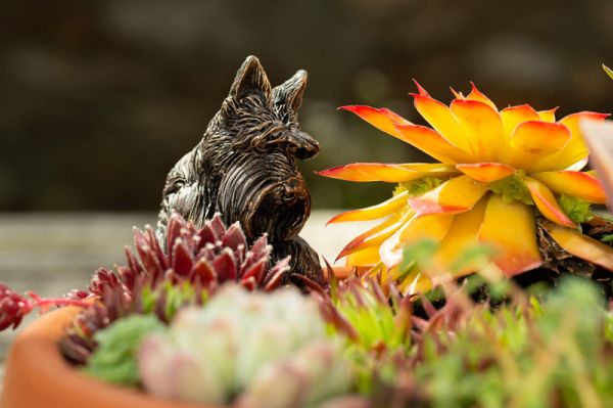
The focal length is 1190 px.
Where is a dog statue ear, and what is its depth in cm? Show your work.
Position in the image: (250, 81)
Edge pixels: (248, 95), (253, 56)
Apparent span = sqrt((253 - 248)^2 + (95 - 56)^2) = 39 px
True span: about 1.3 cm
Distance from the camera = focal length * true span / apparent span = 1190 * 1.3 / 39 = 39.7 cm
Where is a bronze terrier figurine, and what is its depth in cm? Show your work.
Position in the image: (251, 169)
Edge pixels: (249, 56), (272, 261)
Apparent span = sqrt((272 - 249)^2 + (261 - 56)^2) = 206 px
True span: about 7.1 cm
Distance from the camera = focal length * true span / apparent span = 1190 * 7.1 / 206 = 41.0 cm
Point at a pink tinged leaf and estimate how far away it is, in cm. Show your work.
Position in the image: (374, 172)
Edge pixels: (317, 172), (452, 172)
Apparent span = 452 - 317 = 135 px
True span: about 4.7 cm
Distance from the camera = focal length * true span / apparent span = 1190 * 4.7 / 135 = 41.4 cm
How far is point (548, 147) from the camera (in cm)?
39.9
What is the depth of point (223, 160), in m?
0.406
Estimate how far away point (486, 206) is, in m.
0.407
